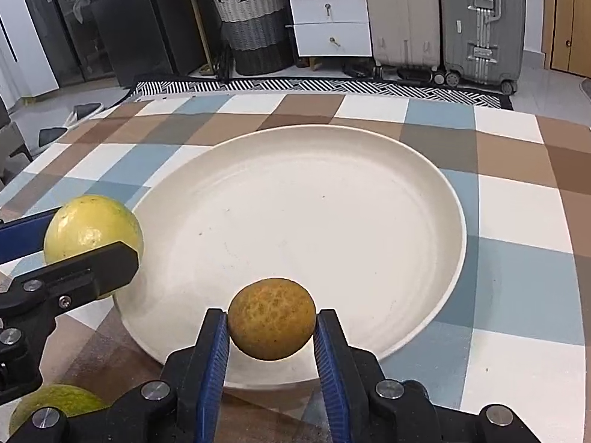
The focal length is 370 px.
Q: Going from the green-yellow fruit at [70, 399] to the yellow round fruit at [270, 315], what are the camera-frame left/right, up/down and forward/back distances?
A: Right by 0.081 m, up by 0.043 m and back by 0.014 m.
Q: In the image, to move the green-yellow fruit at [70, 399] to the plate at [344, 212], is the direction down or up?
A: Up.
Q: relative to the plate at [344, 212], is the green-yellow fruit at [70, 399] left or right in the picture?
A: Left.
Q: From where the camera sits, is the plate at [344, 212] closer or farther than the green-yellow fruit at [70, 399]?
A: Farther.
